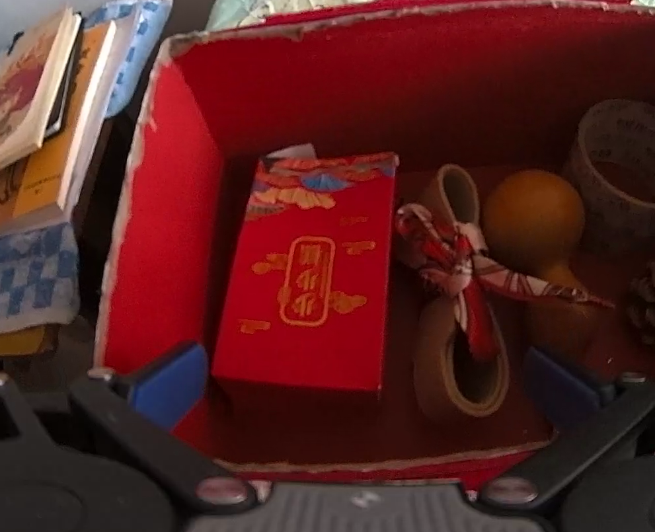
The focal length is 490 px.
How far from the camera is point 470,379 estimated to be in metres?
0.228

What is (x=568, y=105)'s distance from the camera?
0.255 metres

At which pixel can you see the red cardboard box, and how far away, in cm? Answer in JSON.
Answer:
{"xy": [169, 198], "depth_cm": 21.4}

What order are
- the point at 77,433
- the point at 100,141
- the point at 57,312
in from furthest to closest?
the point at 100,141
the point at 57,312
the point at 77,433

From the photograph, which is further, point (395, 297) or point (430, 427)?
point (395, 297)

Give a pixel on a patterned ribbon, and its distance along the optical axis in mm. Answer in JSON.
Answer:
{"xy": [453, 251], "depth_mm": 230}

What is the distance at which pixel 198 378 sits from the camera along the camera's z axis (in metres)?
0.136

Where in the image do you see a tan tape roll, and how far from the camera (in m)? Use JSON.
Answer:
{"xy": [460, 357], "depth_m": 0.230}

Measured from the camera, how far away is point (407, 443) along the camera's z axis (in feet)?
0.785

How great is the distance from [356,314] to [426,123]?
0.397ft

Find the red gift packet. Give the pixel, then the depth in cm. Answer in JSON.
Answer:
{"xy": [311, 277], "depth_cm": 24.3}

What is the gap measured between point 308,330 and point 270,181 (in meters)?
0.092

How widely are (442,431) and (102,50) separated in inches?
18.74

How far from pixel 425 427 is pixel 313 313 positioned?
8.3cm

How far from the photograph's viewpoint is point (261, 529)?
5.5 cm

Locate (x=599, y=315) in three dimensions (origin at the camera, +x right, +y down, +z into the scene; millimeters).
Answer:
(136, 27, 220)

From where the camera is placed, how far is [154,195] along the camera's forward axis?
199 millimetres

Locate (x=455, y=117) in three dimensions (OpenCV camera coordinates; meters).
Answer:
(0.074, -0.085, 0.268)

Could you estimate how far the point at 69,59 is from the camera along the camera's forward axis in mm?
430

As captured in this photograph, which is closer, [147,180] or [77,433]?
[77,433]

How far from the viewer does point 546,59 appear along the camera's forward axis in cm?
22.5
